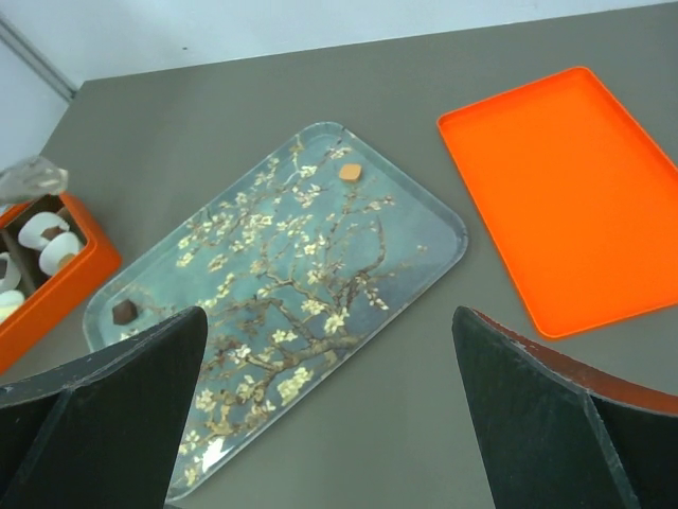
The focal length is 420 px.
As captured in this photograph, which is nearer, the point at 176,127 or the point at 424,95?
the point at 424,95

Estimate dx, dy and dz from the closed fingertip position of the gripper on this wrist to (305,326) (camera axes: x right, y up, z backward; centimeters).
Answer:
(-3.4, -5.7, -32.5)

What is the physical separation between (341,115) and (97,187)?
1.432ft

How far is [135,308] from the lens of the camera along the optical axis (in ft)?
1.794

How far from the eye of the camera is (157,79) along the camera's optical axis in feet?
2.678

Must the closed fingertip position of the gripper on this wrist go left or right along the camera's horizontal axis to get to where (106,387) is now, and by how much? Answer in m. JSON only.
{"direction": "left", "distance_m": 0.044}

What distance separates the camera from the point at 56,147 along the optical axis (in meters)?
0.801

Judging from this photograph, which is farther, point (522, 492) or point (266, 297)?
point (266, 297)

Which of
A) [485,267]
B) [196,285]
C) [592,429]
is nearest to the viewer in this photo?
[592,429]

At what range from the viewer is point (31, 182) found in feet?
1.449

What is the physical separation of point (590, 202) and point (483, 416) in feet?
1.396

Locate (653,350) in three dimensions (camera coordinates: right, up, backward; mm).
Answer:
(287, -84, -374)

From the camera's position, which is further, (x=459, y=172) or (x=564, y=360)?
(x=459, y=172)

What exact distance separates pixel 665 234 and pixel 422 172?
0.881 ft

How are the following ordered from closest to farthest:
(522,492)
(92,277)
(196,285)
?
(522,492), (196,285), (92,277)

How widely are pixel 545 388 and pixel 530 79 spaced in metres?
0.589

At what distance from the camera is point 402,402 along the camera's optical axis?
41.1cm

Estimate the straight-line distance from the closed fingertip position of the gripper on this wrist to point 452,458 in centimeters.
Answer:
30.1

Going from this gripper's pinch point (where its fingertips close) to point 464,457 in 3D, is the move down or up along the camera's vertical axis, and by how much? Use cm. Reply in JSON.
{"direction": "down", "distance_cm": 16.1}

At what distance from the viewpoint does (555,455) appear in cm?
8.1

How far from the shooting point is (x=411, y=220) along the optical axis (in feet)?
1.645

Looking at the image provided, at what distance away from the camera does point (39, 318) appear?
1.847 feet

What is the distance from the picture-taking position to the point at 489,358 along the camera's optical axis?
4.52 inches

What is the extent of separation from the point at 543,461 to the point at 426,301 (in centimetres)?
37.2

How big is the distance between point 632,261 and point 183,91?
2.473 ft

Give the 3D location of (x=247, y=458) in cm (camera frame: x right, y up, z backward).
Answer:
(-9.5, -20.8, -42.7)

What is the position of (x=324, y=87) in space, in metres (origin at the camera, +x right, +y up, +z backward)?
(-0.023, 0.274, -0.665)
